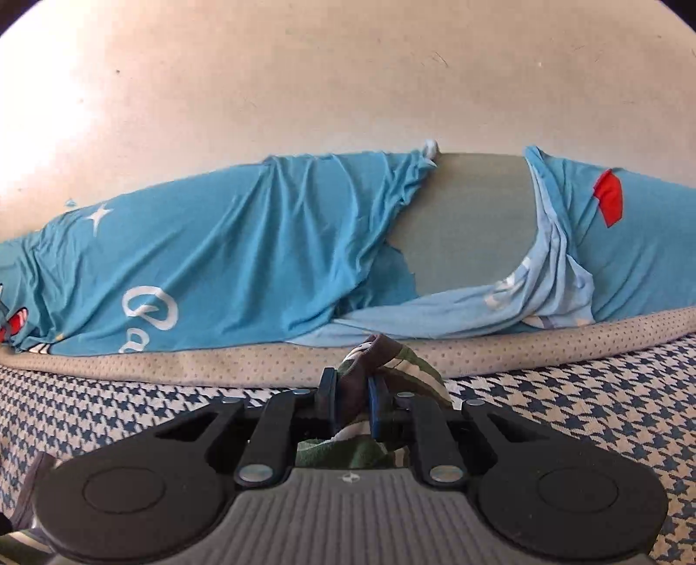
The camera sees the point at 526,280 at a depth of 24.2 cm.
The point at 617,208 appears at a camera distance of 23.6 cm.
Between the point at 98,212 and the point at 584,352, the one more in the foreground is the point at 584,352.
